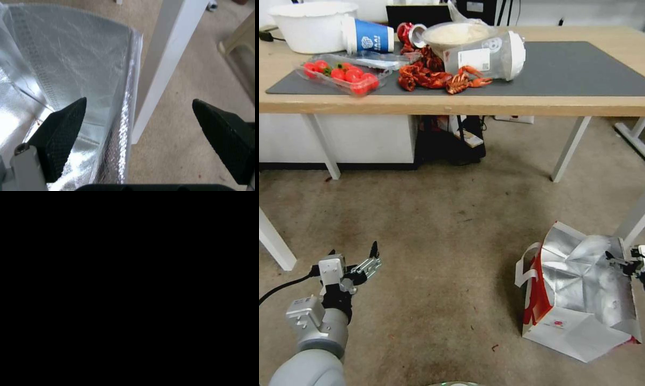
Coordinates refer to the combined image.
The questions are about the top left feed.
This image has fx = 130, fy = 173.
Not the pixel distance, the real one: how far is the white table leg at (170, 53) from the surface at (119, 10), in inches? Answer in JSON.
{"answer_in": 21.6}

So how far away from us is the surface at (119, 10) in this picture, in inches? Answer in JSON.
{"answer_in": 23.8}

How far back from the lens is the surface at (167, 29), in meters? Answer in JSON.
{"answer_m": 0.134}

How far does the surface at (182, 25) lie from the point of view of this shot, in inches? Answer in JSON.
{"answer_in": 4.8}

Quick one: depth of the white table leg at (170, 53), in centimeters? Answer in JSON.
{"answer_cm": 13.8}

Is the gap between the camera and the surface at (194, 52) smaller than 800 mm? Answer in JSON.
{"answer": true}

